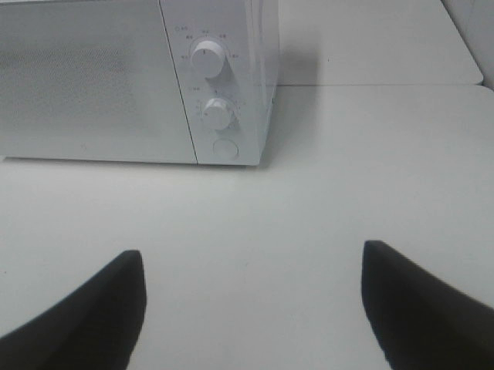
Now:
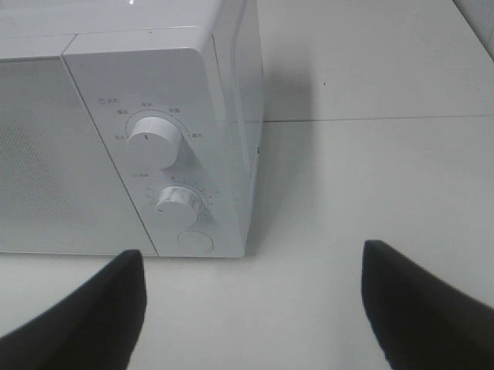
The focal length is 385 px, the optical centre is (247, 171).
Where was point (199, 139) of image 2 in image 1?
[237, 59]
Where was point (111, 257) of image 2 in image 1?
[161, 166]
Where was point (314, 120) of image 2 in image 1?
[318, 85]
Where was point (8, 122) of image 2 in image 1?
[112, 44]
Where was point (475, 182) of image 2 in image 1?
[439, 126]
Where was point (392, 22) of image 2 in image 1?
[389, 18]
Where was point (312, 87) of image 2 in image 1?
[318, 62]
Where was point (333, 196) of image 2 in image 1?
[329, 134]
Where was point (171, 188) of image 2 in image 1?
[214, 99]
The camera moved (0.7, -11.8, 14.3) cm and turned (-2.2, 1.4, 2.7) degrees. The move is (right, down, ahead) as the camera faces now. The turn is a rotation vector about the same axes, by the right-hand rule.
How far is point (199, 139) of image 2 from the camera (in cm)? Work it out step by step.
In image 1: (237, 59)
Lens distortion: small
Without the rotation = (237, 59) rotated by (2.2, -1.4, -2.7) degrees = (222, 43)
Disparity in y = 43 - 139 = -96 px
Pixels from centre = 43 - 171 = -128 px
Depth = (focal length * move down - pixels from centre * move ahead) / disparity = (385 * (-11.8) - (-128) * 14.3) / (-96) = (-4543 - (-1830.4)) / (-96) = -2712.6 / (-96) = 28.3 cm
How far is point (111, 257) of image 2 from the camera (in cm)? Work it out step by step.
In image 1: (161, 166)
Lens distortion: small
Without the rotation = (161, 166) rotated by (2.2, -1.4, -2.7) degrees = (150, 155)
Disparity in y = 155 - 257 = -102 px
Pixels from centre = 155 - 171 = -16 px
Depth = (focal length * move down - pixels from centre * move ahead) / disparity = (385 * (-11.8) - (-16) * 14.3) / (-102) = (-4543 - (-228.8)) / (-102) = -4314.2 / (-102) = 42.3 cm
